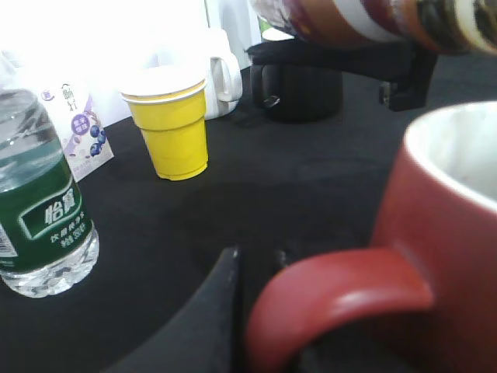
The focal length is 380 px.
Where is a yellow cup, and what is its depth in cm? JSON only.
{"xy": [174, 123], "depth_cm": 30.3}
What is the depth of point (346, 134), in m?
0.37
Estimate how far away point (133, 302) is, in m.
0.22
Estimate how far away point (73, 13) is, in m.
0.41
